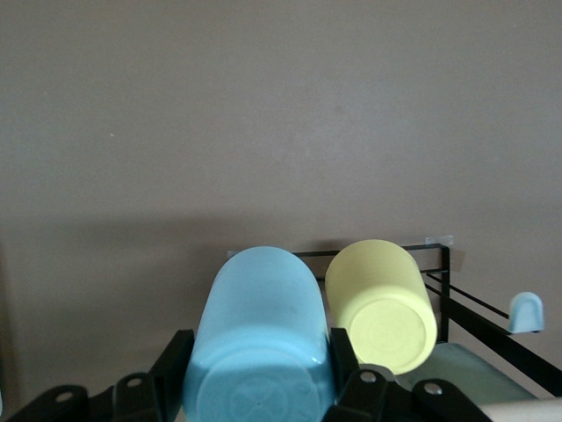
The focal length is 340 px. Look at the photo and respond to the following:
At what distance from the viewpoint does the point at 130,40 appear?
31.4 cm

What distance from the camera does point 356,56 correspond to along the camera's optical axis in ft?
1.102

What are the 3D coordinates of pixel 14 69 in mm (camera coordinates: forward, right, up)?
(307, -245, 132)

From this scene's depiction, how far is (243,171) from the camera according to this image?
33.9 centimetres

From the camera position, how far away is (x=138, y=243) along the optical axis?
336mm

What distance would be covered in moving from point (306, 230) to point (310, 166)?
0.066 m

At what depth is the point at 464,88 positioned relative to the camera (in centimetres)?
35.0

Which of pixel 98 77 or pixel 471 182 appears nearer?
pixel 98 77

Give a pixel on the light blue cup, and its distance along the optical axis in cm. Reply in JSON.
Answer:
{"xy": [260, 343], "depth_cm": 12.0}

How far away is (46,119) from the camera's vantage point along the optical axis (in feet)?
1.032

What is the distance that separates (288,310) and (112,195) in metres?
0.260

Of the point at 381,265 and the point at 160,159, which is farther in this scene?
the point at 160,159

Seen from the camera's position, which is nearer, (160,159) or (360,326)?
(360,326)

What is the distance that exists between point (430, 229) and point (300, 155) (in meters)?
0.161

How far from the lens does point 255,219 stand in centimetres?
34.5

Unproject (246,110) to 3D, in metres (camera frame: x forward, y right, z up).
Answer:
(0.332, -0.037, 0.102)

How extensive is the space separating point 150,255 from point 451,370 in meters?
0.291

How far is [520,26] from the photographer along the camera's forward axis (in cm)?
34.8
